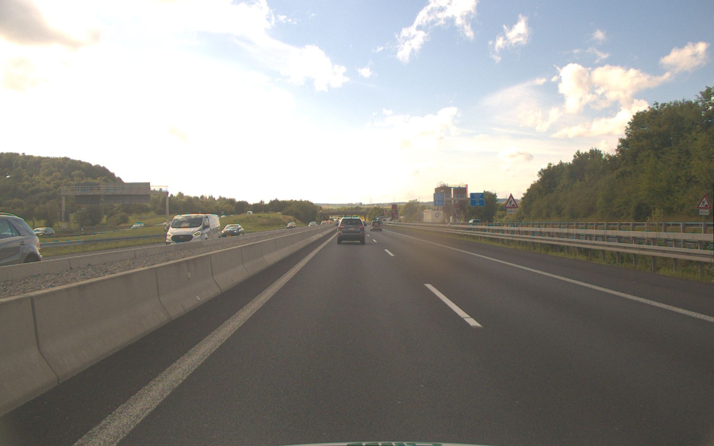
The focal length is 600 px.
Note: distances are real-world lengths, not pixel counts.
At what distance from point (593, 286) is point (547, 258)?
32.7 feet

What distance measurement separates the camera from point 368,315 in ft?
32.4

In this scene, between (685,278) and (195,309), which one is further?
(685,278)

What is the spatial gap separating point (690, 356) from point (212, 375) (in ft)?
17.5

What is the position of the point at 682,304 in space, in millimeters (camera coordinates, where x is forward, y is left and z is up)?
(11095, -5914, -1494)

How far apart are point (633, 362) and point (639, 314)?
357cm

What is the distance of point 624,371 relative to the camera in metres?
6.14

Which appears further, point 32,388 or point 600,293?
point 600,293

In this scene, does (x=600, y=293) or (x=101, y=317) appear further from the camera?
(x=600, y=293)

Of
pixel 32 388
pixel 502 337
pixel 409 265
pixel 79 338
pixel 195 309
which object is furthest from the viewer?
pixel 409 265

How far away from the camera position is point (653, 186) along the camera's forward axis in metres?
60.6

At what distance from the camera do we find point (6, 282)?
9241mm

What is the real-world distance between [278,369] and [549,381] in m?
2.69

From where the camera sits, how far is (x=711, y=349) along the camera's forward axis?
724 cm

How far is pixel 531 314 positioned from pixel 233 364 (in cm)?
548

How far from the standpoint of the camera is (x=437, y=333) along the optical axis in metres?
8.23

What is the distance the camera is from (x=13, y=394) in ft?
15.8

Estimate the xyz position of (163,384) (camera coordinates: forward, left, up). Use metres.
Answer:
(5.61, 1.86, -1.47)

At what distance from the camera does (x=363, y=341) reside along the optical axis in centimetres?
772

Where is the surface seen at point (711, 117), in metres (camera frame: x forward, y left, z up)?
(57.68, -33.51, 9.37)

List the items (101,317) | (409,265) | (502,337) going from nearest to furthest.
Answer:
(101,317), (502,337), (409,265)

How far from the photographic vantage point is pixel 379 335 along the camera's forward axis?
8.05 metres

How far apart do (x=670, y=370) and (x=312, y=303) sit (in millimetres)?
6395
